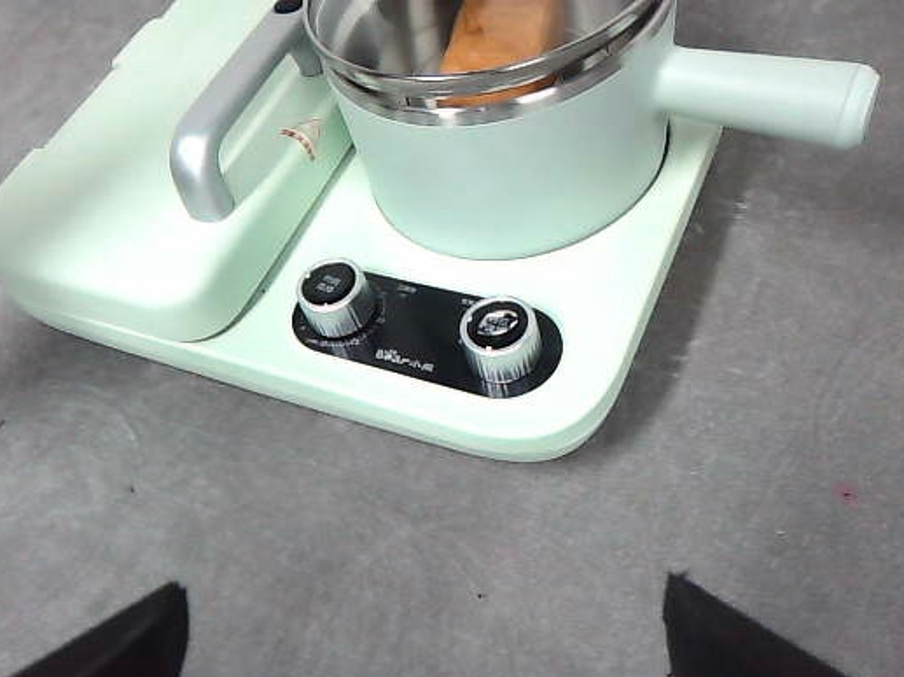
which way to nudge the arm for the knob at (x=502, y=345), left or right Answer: Right.
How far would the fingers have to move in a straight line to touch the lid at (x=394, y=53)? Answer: 32.3 cm.
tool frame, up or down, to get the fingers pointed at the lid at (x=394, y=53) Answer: Up.
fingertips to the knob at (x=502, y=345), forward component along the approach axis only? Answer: 21.3 cm.
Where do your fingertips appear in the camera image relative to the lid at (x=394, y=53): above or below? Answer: Below.
